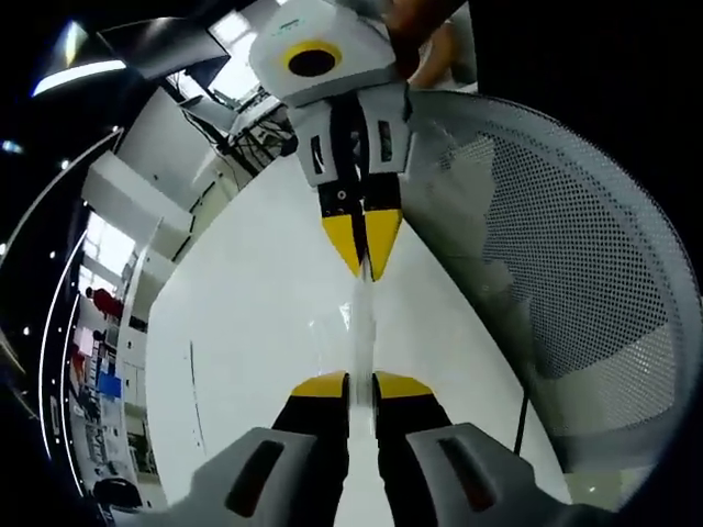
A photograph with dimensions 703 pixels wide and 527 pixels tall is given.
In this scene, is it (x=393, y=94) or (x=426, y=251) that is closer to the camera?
(x=393, y=94)

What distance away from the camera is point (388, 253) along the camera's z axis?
0.15 metres

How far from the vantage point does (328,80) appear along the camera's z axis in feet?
0.32

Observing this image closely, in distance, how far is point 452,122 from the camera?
0.19m

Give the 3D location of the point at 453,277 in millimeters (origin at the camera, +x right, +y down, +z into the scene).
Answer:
(118, 15, 270)

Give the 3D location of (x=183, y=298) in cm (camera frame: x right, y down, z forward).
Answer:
(-57.9, 11.0, 61.2)

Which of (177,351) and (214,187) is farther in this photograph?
(214,187)

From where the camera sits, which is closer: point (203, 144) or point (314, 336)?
point (314, 336)

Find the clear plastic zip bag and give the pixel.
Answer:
(360, 323)

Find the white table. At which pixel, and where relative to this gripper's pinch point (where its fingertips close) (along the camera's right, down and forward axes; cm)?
[253,329], offset (-18.2, 6.4, 24.7)

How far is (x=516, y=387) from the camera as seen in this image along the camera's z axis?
0.16 metres

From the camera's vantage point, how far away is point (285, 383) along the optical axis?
29.2 centimetres

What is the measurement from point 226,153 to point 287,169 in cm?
38.8

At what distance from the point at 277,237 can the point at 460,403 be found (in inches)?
16.62

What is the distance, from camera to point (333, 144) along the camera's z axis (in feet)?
0.45

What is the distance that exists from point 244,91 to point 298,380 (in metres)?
4.64

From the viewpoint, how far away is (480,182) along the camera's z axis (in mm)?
205

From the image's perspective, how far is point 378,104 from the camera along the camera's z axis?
0.12 meters

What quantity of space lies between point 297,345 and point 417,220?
248 mm
